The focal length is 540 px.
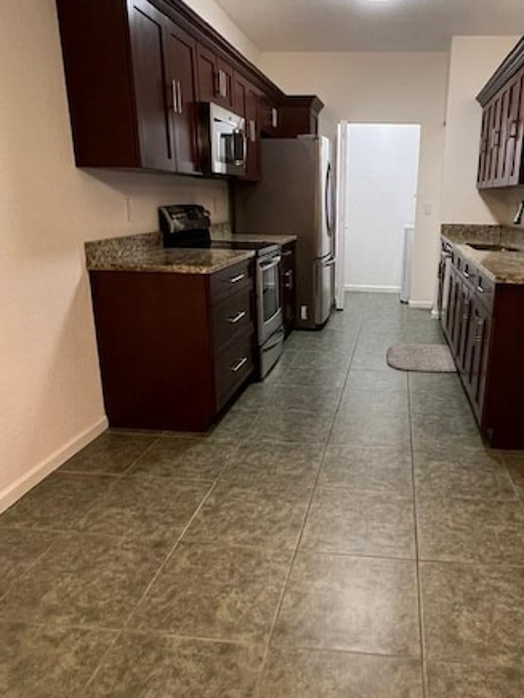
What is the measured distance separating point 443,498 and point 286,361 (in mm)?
2246

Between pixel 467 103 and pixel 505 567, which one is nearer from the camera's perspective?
pixel 505 567

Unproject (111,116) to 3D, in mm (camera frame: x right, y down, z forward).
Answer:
(-678, -1098, 2708)

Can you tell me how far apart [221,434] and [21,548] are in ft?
3.80

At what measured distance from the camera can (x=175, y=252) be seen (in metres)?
3.49

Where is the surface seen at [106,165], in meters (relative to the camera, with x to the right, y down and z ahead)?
(-0.72, -0.89, 2.78)

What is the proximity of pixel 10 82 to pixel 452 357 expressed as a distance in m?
3.33

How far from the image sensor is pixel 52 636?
1.69m

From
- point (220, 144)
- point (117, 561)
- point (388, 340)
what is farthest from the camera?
point (388, 340)

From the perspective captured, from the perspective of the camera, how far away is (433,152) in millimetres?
5730

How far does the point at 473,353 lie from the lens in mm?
3157

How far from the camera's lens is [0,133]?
2.32m

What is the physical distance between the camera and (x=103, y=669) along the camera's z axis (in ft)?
5.09

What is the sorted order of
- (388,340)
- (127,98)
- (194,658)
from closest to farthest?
(194,658), (127,98), (388,340)

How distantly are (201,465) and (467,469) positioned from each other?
1316 millimetres

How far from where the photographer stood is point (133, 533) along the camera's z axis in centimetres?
217

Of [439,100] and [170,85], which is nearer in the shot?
[170,85]

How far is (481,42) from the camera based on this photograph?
5.02 meters

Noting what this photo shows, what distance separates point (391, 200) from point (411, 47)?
2.02 meters

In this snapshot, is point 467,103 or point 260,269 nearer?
point 260,269

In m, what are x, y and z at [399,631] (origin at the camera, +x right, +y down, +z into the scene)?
(0.43, 0.87, 1.58)

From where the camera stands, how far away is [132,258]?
126 inches

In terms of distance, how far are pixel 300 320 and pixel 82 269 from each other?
107 inches
